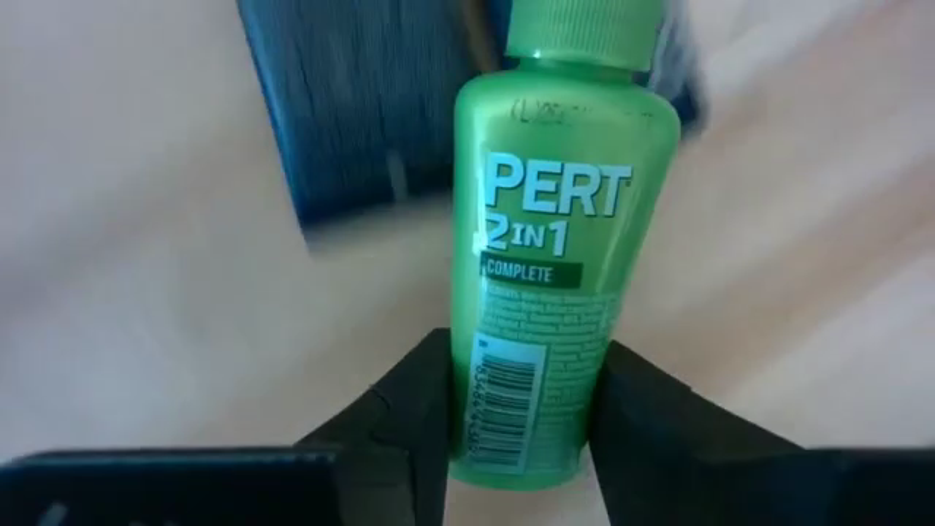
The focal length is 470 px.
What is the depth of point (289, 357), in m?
0.123
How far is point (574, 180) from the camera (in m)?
0.070
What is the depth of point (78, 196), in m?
0.100
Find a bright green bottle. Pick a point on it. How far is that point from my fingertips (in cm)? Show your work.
Where the fingertips would meet: at (515, 350), depth ≈ 11.0 cm
Bright green bottle: at (566, 133), depth ≈ 6.8 cm
Ahead = object depth − fingertip depth = 6.8 − 11.0 = -4.2 cm
Right of the fingertips ≈ 0.3 cm
Down from the fingertips ≈ -3.8 cm
Total distance = √(ahead² + right² + down²) = √((-4.2)² + 0.3² + (-3.8)²) = 5.7 cm
